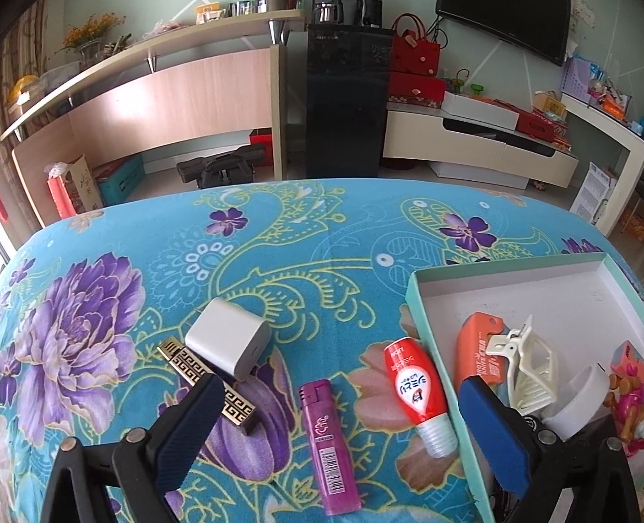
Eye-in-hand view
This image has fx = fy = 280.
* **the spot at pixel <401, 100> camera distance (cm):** 115.8
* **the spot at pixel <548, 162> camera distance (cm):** 115.5
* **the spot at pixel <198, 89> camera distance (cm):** 101.8
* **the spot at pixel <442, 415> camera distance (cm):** 12.7
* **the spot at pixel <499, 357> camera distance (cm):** 14.4
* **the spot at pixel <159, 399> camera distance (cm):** 14.8
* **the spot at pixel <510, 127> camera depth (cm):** 110.4
